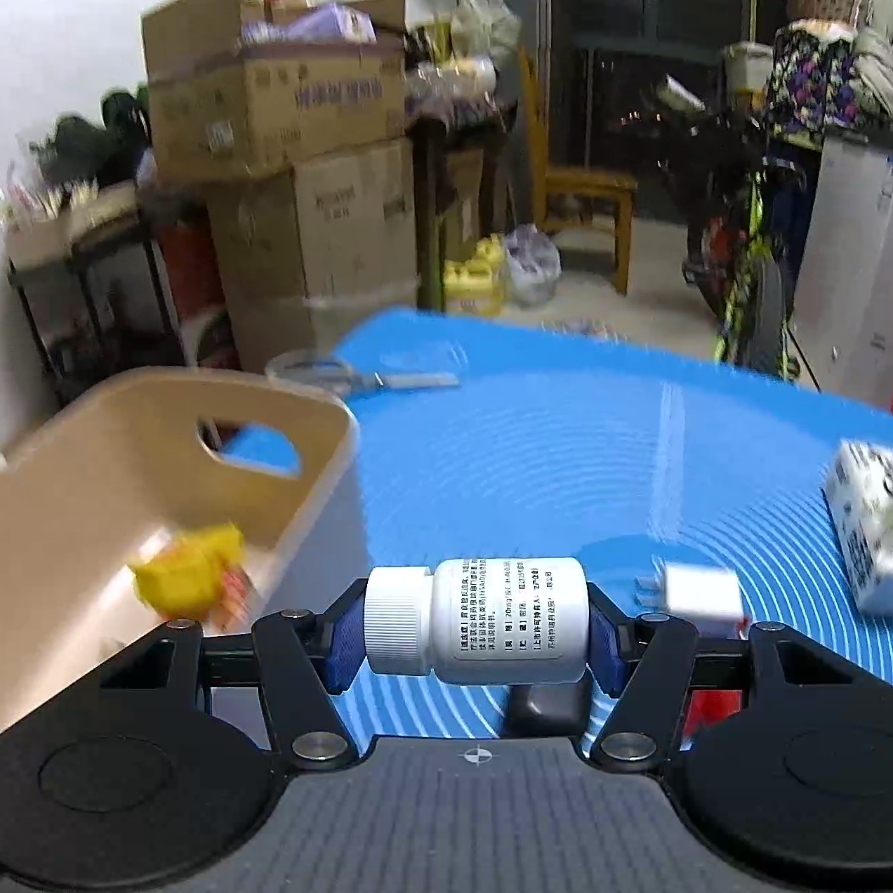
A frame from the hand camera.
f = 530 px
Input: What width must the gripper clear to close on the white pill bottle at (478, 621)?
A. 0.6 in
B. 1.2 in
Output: B
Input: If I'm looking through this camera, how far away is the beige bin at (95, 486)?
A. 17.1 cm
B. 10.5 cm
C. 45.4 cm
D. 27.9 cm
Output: D
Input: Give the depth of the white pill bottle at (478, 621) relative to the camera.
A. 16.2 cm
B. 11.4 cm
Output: B
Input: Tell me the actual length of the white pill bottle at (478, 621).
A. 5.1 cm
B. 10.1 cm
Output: A
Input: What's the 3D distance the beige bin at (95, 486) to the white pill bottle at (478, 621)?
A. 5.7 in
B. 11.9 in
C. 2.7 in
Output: B
